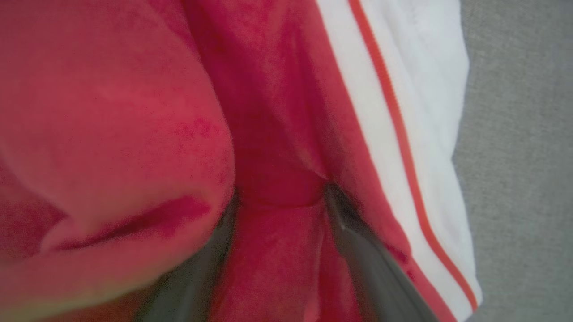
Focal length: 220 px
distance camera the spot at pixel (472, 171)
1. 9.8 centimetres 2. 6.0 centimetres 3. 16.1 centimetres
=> 1. 9.8 centimetres
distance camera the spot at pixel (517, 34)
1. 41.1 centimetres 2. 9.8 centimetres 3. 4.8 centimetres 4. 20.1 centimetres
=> 2. 9.8 centimetres
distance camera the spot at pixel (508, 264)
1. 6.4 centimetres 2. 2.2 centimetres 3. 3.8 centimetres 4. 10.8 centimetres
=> 4. 10.8 centimetres
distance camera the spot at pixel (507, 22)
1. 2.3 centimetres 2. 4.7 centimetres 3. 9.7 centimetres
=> 3. 9.7 centimetres
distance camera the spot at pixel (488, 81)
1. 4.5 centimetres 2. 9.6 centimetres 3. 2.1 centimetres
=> 2. 9.6 centimetres
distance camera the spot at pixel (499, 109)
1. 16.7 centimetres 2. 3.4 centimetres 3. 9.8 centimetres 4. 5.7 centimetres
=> 3. 9.8 centimetres
